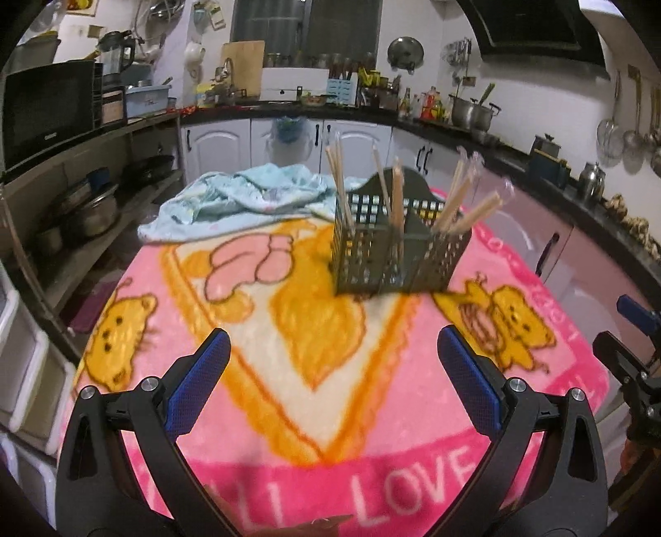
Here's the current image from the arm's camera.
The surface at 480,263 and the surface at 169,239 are 58.7 cm apart.
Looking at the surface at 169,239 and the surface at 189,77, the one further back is the surface at 189,77.
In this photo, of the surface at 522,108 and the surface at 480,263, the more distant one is the surface at 522,108.
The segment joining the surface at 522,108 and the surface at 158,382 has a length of 159.8 cm.
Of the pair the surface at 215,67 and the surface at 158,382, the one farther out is the surface at 215,67.
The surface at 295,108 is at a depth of 127.6 cm.
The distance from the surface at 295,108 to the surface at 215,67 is 85.5 cm.
